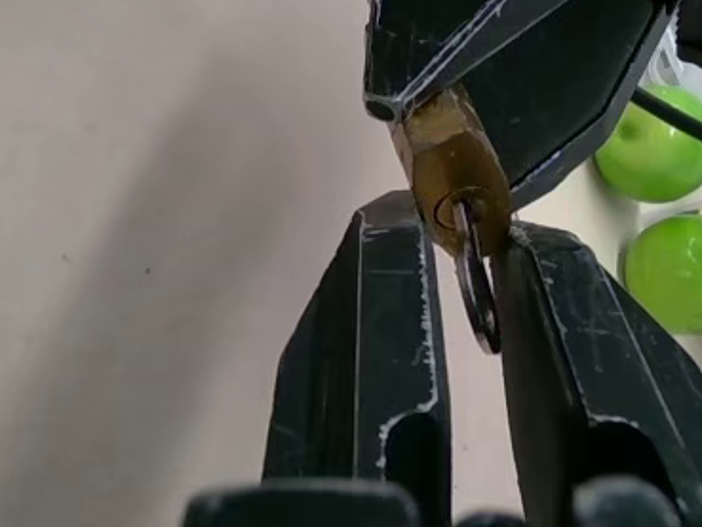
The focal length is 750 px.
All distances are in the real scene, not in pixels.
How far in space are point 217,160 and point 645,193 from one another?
301 mm

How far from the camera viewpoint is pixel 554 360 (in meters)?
0.070

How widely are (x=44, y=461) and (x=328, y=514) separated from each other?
149 mm

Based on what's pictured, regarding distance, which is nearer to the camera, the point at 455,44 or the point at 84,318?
the point at 455,44

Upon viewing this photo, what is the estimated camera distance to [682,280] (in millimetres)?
435

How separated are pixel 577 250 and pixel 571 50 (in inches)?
2.03

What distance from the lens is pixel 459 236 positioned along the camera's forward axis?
9.3 cm

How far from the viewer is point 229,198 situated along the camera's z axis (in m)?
0.247

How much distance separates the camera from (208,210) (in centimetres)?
24.0

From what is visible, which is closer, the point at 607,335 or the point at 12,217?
the point at 607,335

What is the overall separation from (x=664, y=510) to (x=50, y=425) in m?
0.166

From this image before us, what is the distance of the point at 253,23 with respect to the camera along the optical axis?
274 mm

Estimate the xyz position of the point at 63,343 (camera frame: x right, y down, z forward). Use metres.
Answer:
(-0.073, 0.020, 0.197)

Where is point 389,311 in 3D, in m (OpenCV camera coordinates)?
(0.004, 0.005, 0.074)

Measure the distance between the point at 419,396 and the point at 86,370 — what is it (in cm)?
15.5

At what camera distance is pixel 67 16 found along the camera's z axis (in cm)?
21.8

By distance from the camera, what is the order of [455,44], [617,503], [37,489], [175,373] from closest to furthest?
[617,503], [455,44], [37,489], [175,373]

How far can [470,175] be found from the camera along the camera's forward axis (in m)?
0.089

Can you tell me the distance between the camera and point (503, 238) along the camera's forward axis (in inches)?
3.71

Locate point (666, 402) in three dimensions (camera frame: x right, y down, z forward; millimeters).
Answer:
(28, 12, 66)

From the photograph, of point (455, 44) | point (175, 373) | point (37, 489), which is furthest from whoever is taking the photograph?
point (175, 373)

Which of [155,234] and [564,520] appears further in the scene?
[155,234]
